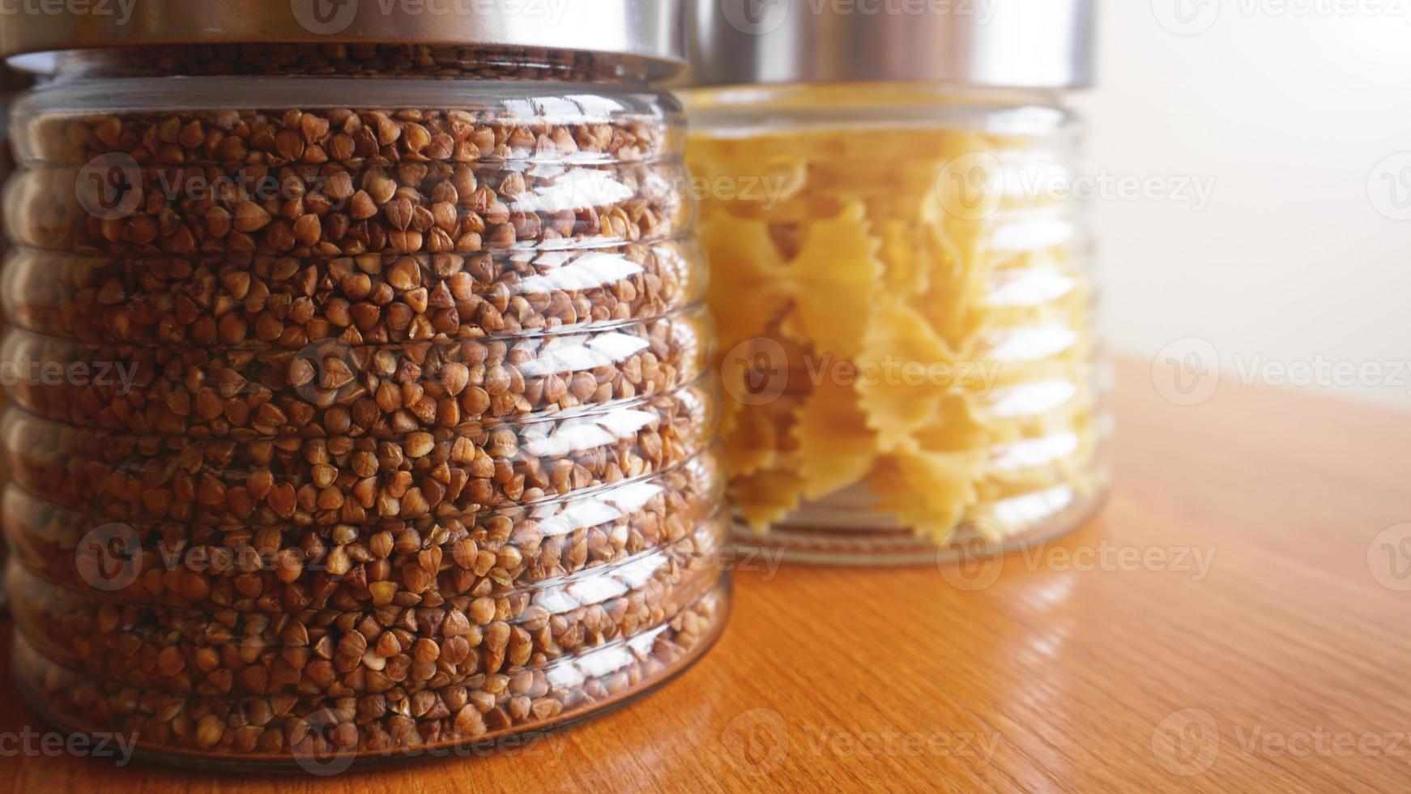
Q: Give the true size of the jar base at <380, 756> along its longest axis. Answer in m. Round it. Tell me briefly.
A: The maximum extent of the jar base at <380, 756> is roughly 0.10 metres.
